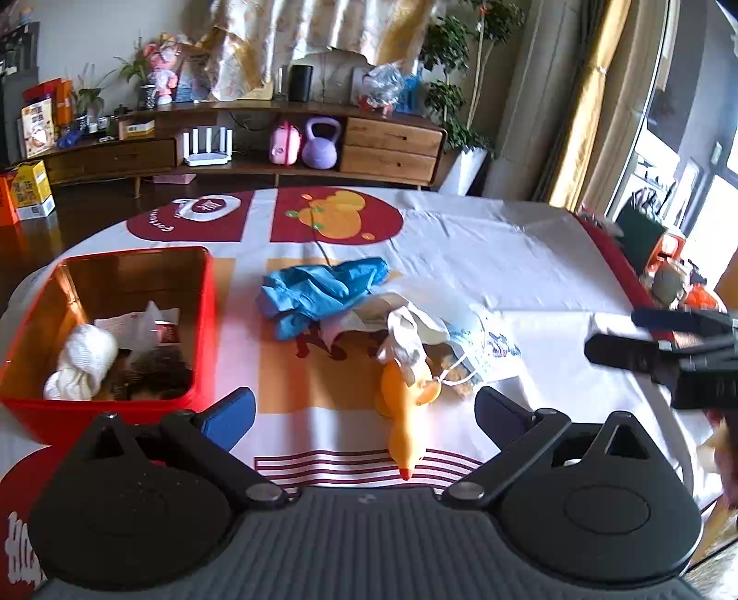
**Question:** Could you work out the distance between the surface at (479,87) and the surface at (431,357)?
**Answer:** 189.7 centimeters

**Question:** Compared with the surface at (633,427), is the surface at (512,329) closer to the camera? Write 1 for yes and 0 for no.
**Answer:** 0

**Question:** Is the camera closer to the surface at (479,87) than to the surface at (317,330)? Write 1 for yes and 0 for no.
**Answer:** 0

